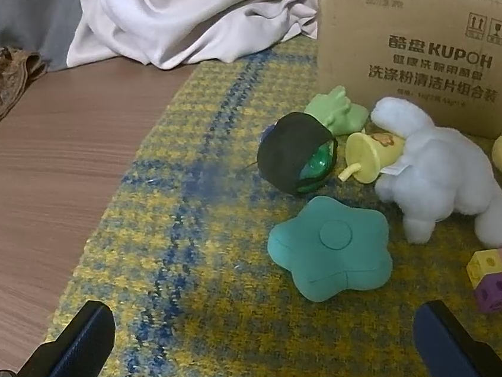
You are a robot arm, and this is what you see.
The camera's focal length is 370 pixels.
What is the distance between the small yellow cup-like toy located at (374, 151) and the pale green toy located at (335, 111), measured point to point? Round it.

7 centimetres

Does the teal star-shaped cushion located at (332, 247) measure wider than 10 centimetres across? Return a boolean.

false

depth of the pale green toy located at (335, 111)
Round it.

32 centimetres

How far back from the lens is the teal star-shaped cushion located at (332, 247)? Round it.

22 centimetres

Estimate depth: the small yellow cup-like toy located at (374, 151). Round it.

27 centimetres

